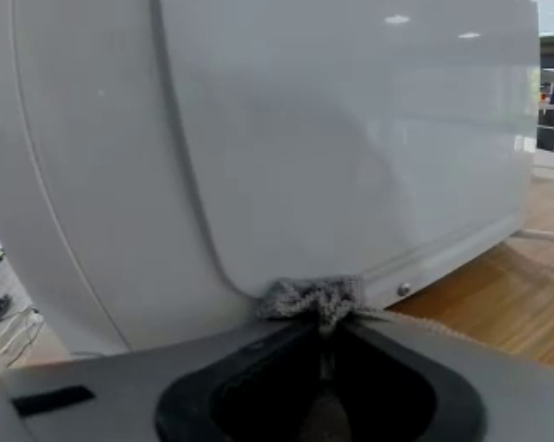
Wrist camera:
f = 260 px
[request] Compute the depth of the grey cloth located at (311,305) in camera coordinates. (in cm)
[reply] It's roughly 11.1 cm from the lens.
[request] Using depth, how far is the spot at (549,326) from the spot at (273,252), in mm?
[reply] Around 169 mm.
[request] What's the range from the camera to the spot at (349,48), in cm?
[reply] 8.8 cm from the camera.
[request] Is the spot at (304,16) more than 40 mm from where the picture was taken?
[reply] yep
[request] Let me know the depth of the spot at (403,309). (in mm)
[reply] 147 mm.
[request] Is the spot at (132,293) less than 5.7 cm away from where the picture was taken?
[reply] nope
